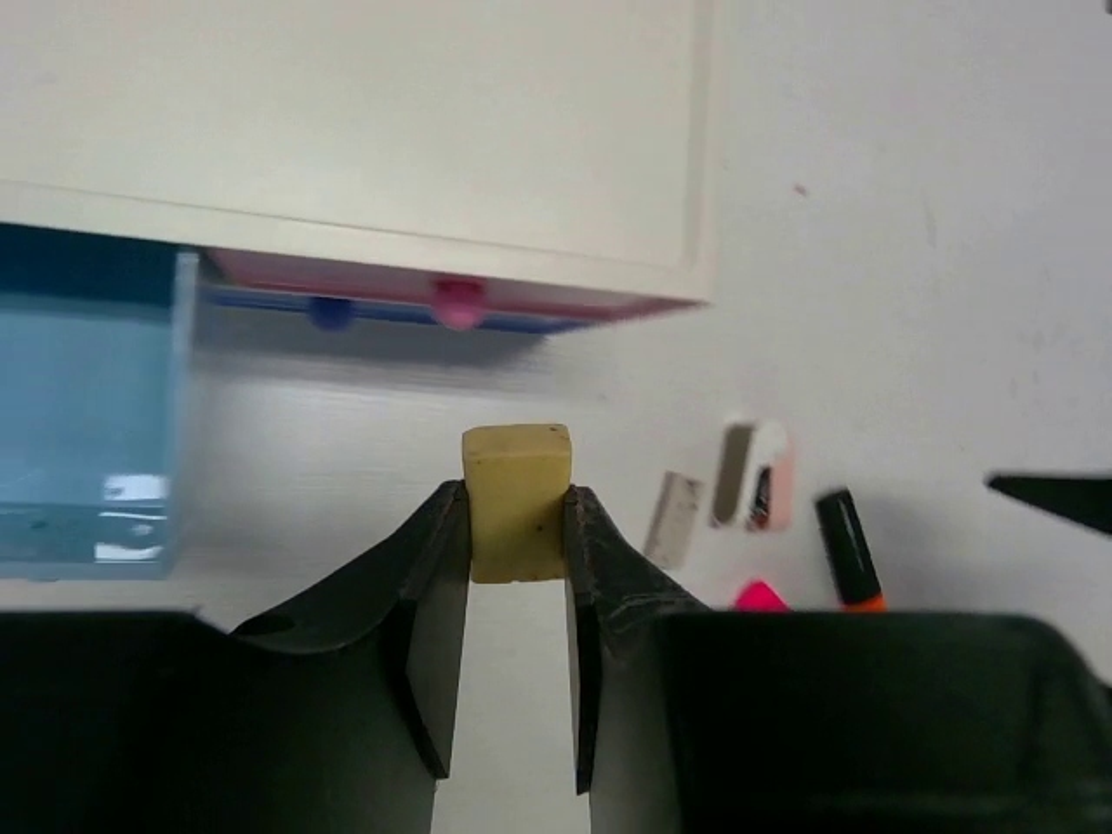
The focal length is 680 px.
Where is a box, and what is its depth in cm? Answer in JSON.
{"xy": [348, 122], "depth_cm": 18.4}
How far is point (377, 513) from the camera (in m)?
0.35
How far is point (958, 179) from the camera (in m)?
0.47
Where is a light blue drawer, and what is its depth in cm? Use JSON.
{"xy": [87, 435], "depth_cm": 23.3}
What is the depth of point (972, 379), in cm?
47.8
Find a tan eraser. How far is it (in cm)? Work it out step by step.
Location: (516, 496)
Edge pixels: (516, 424), (516, 581)
Apparent size = 581 − 424 = 157 px
Actual size ≈ 3.4 cm
Distance from the camera = focal length × actual size / apparent size = 680 × 3.4 / 157 = 14.7 cm
